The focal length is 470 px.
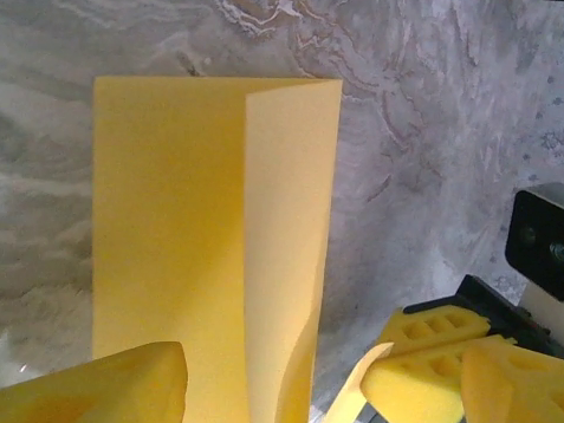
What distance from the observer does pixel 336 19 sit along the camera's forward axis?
5.70 inches

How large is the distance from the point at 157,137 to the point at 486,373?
0.245 ft

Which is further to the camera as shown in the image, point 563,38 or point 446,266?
point 563,38

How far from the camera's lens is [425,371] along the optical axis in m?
0.175

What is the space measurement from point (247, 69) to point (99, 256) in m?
0.058

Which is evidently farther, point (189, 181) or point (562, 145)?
point (562, 145)

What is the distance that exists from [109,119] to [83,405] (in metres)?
0.051

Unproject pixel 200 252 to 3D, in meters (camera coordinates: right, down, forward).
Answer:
(-0.017, 0.008, 0.099)

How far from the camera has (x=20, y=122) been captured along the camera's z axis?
81 millimetres

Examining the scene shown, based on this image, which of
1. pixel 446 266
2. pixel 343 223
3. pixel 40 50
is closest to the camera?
pixel 40 50

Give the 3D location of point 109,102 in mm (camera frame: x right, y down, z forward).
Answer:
(-33, -21, 90)

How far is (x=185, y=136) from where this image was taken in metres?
0.092

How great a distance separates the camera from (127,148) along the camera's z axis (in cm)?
9.3

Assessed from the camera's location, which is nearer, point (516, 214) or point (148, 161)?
point (148, 161)

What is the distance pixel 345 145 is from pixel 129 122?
10.2 cm

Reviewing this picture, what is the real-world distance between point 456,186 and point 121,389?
0.317 meters

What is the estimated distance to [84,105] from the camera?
0.292 ft

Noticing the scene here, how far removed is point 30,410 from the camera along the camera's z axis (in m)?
0.072

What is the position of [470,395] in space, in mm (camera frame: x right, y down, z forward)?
(36, 35, 88)

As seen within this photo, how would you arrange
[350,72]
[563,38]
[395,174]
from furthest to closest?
1. [563,38]
2. [395,174]
3. [350,72]

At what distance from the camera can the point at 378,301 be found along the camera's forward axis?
278mm

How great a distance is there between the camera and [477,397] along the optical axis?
0.084 meters
